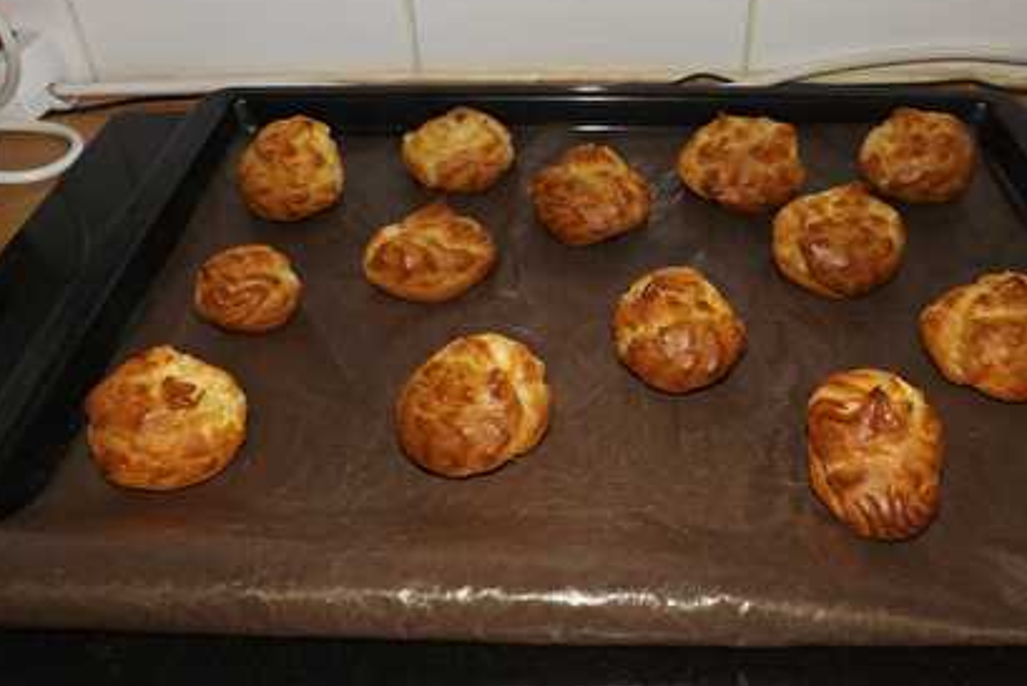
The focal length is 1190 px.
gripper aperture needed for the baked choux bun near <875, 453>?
2.0 in
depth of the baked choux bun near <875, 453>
16.6 in
